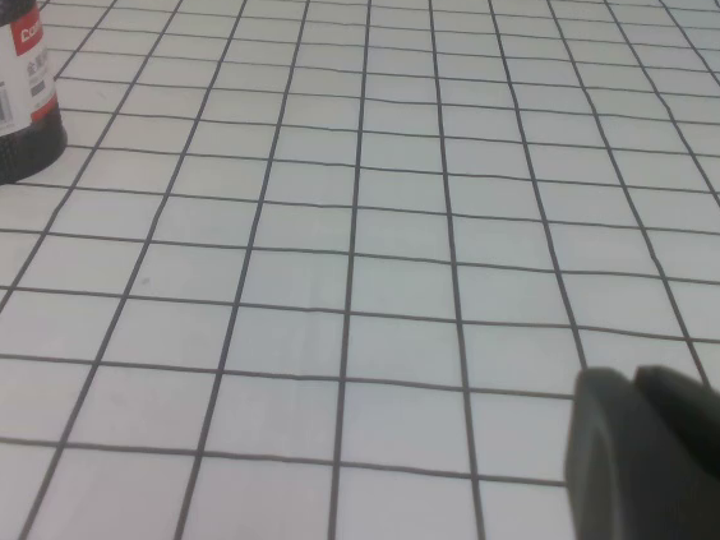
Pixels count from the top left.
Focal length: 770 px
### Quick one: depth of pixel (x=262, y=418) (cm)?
Roughly 28.3 centimeters.

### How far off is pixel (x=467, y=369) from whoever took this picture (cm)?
30.9 centimeters or so.

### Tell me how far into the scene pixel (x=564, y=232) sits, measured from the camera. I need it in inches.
15.2 inches.

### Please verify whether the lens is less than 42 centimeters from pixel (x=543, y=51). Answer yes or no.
No.

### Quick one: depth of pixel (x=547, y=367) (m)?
The depth is 0.314 meters.

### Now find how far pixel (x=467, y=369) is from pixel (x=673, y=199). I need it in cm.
They're about 18.1 centimeters apart.

